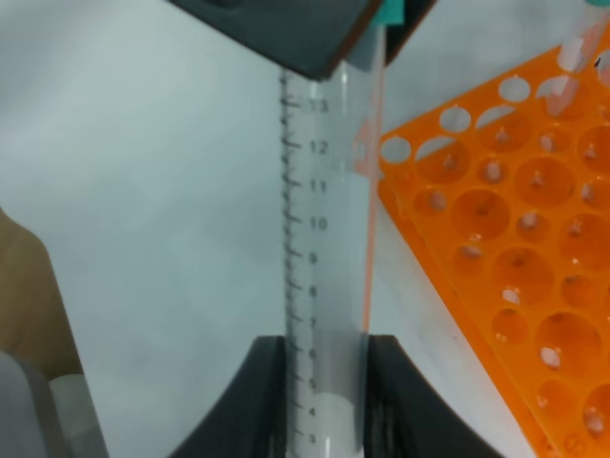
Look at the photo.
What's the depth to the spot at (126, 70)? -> 34.9 centimetres
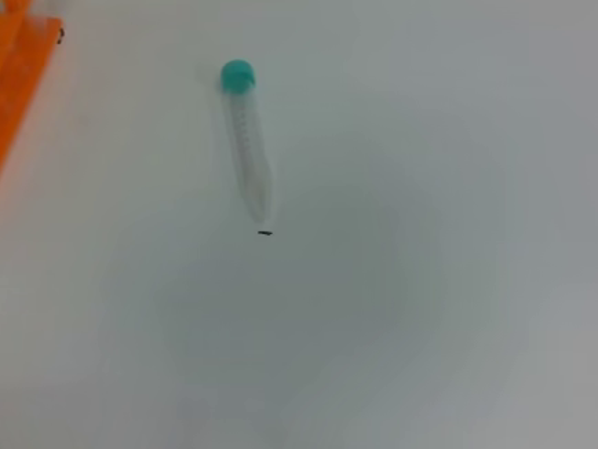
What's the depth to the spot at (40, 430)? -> 39.5 centimetres
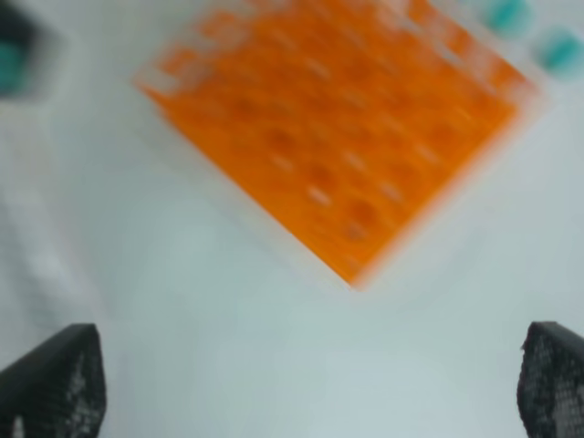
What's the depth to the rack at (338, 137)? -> 35.0 centimetres
